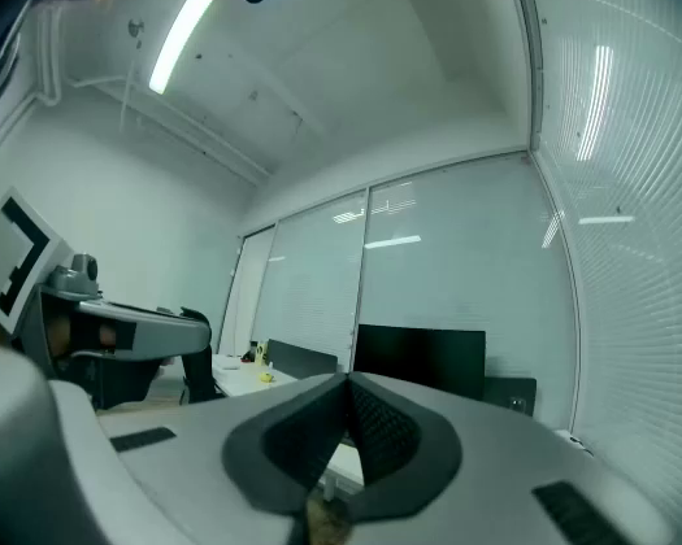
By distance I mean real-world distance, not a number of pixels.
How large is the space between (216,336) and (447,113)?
3852 millimetres

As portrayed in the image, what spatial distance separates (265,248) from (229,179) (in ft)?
5.770

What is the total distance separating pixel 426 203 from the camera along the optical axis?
1.264m

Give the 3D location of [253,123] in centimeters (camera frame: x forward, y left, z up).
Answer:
(241.9, 132.0, 223.9)

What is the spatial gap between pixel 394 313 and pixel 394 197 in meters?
0.892

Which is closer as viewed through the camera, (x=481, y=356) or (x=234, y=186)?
(x=481, y=356)

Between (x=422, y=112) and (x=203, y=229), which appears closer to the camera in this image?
(x=422, y=112)

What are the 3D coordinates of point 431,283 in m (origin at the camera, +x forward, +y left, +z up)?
(1.083, -0.531, -0.064)

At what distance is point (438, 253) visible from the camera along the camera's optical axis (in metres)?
1.110

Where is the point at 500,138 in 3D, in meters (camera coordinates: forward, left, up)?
(1.028, -1.167, 0.996)

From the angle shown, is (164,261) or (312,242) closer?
(312,242)

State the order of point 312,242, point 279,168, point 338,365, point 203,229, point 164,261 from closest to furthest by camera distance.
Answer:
point 338,365 < point 312,242 < point 164,261 < point 203,229 < point 279,168

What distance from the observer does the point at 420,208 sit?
4.220 ft

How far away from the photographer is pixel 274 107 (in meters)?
2.181

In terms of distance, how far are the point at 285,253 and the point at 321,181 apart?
3.026 feet

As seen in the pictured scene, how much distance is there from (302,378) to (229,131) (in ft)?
11.824

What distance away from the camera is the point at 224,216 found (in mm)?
2897

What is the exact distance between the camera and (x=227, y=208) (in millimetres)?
2962

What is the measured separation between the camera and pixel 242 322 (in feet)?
7.377

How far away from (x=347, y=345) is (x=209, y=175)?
3.420 meters

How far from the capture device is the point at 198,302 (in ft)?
7.957

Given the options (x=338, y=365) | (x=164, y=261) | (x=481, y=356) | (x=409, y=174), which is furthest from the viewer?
(x=164, y=261)

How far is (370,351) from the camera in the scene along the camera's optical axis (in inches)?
36.75
